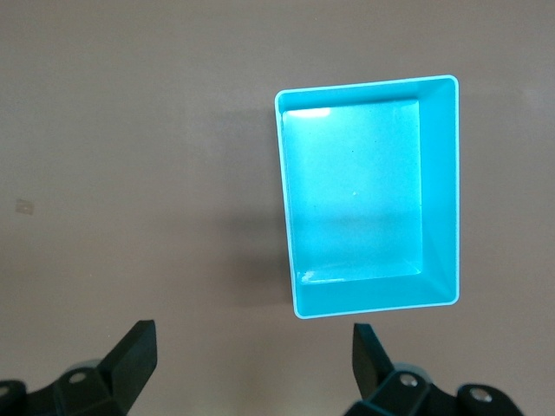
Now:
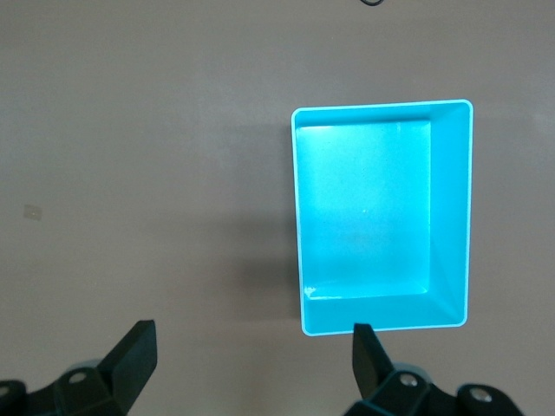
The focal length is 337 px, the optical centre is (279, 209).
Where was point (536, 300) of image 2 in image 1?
[530, 277]
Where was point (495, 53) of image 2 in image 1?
[483, 27]
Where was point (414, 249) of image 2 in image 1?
[405, 230]
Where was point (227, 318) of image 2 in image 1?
[222, 305]
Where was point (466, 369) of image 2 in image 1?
[461, 348]
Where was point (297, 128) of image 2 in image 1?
[282, 112]
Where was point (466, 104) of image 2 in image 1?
[451, 80]
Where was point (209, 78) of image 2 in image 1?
[193, 65]
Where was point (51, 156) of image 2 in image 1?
[39, 150]
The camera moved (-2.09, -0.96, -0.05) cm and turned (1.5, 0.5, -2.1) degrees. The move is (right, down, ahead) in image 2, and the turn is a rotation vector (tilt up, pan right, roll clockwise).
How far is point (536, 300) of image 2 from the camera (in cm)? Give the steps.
Same point in image 1: (530, 277)
Lens distortion: small
With the camera's turn undone = (530, 277) rotated by (-1.5, -0.5, 2.1) degrees = (524, 295)
Parallax in x = 524 - 536 = -12 px
Pixels from centre = 524 - 279 = 245 px
Depth = (focal length * move right - pixels from centre * move ahead) / parallax = (337 * (-2.09) - 245 * (-0.05)) / (-12) = (-704.33 - (-12.25)) / (-12) = -692.08 / (-12) = 57.7 cm
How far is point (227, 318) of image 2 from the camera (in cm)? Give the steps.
Same point in image 1: (222, 305)
Lens distortion: small
With the camera's turn undone = (222, 305) rotated by (-1.5, -0.5, 2.1) degrees = (215, 313)
Parallax in x = 215 - 227 = -12 px
Pixels from centre = 215 - 279 = -64 px
Depth = (focal length * move right - pixels from centre * move ahead) / parallax = (337 * (-2.09) - (-64) * (-0.05)) / (-12) = (-704.33 - 3.2) / (-12) = -707.53 / (-12) = 59.0 cm
